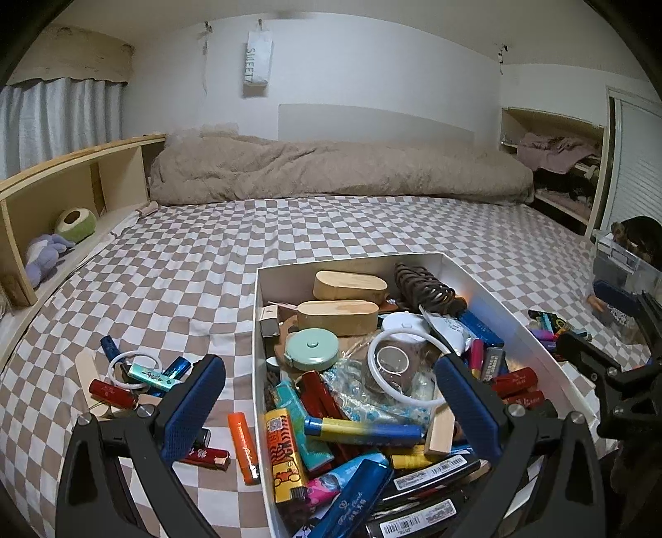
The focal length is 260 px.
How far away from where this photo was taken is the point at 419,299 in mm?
272

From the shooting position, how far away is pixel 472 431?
6.8 centimetres

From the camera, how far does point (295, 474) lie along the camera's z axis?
4.99 inches

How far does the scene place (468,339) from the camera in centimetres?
23.1

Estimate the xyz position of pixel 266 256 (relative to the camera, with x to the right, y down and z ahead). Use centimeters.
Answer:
(-13.9, -6.2, 55.8)

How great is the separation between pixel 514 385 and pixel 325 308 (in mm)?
207

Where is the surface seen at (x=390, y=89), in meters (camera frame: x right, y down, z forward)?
(0.325, -1.021, 1.016)

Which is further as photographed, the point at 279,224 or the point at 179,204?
the point at 179,204

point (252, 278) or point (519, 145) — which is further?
point (519, 145)

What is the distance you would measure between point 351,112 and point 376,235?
84.5 cm

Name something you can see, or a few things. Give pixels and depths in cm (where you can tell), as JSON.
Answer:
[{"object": "white ring", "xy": [111, 368]}, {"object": "checked bed", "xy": [207, 248], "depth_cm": 57.3}, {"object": "orange lighter", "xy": [244, 447], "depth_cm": 20.4}, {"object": "white box", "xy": [260, 373]}]

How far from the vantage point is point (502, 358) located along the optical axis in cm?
20.4

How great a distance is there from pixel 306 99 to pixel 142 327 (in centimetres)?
120.3

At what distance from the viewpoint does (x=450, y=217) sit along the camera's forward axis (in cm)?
84.4

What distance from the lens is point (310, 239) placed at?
0.629 meters

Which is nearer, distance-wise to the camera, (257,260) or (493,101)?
(257,260)

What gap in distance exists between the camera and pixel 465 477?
0.405 feet

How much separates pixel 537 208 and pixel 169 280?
68.47 inches
